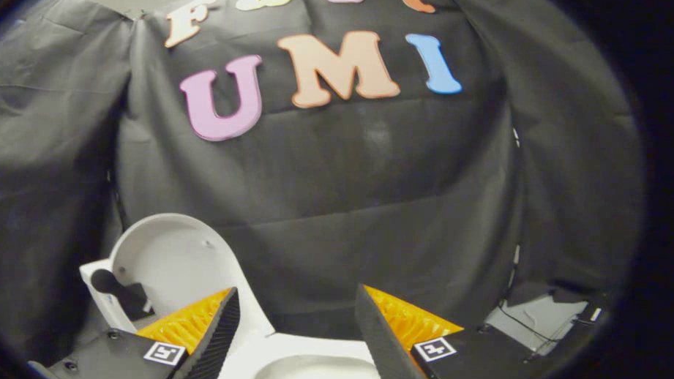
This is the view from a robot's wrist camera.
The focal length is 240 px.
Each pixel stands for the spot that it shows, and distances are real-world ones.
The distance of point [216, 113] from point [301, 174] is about 37.0 centimeters.
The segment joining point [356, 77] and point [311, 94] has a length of 16.0 centimeters.
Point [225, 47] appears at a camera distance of 65.3 centimeters.
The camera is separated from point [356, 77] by 68.5 centimeters.
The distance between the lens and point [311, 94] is 67.3 centimeters.
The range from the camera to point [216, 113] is 68.0 centimeters.
